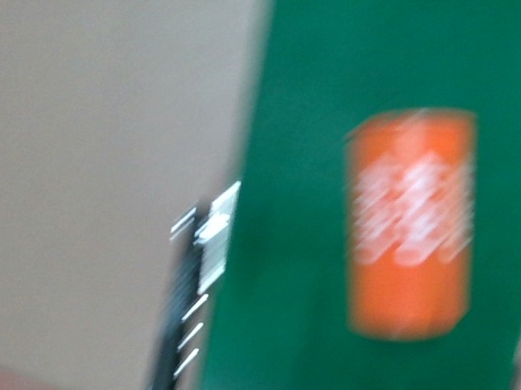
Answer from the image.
physical length of the orange cylinder - 10.5cm
breadth of the orange cylinder - 5.6cm
